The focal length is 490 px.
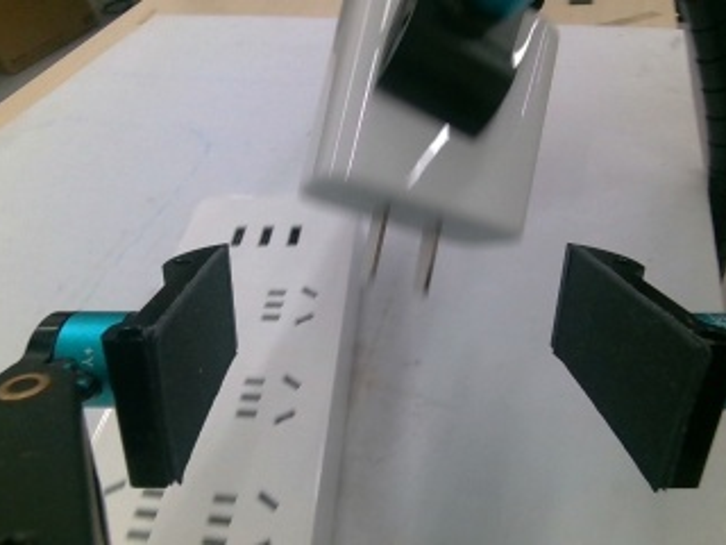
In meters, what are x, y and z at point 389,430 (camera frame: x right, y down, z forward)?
(0.010, 0.063, 0.197)

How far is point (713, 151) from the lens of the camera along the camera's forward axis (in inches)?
9.39

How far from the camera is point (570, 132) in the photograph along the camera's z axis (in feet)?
1.02

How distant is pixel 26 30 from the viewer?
2.14 metres

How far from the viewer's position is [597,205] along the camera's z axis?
268 millimetres

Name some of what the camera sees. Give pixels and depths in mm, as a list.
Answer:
- white power strip [266,375]: 186 mm

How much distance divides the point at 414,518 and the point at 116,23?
60.4cm

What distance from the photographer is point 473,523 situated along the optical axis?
0.566ft

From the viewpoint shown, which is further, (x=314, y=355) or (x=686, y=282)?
(x=686, y=282)

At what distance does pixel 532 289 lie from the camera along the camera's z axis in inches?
9.28

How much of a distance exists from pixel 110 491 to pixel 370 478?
0.09m

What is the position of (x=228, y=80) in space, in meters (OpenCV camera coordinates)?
(-0.113, -0.160, 0.407)

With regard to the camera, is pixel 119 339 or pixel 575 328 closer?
pixel 119 339

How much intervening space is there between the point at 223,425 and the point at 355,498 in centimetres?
5.5

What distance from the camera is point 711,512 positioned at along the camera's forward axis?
0.550 ft

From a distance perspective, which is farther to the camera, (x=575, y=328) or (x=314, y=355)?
(x=314, y=355)

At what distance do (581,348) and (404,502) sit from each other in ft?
0.35

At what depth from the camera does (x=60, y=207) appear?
0.32 metres
